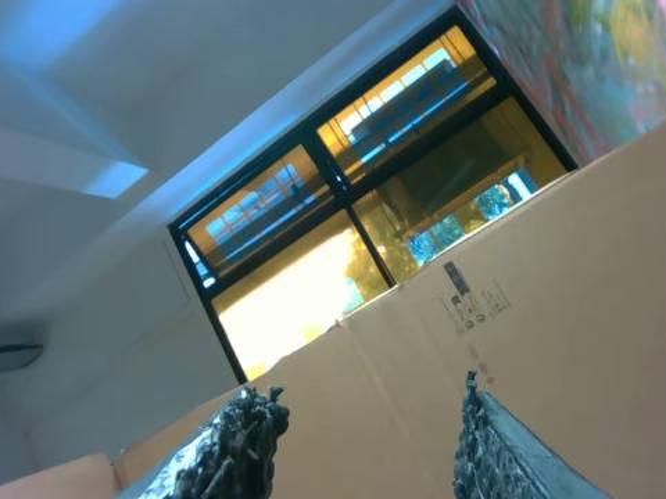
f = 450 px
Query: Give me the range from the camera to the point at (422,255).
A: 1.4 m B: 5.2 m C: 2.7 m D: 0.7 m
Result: C
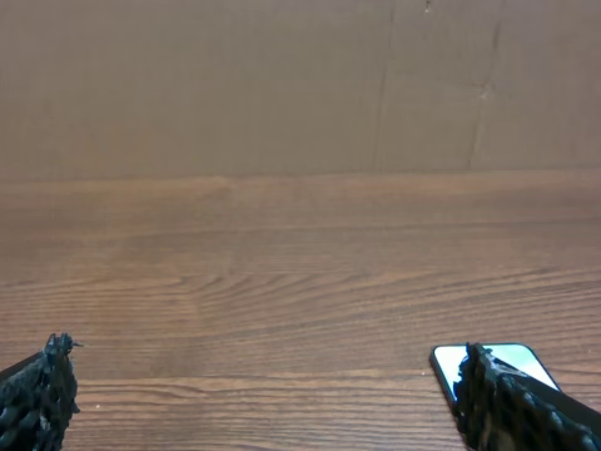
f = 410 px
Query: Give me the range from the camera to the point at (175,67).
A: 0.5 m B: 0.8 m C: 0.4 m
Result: A
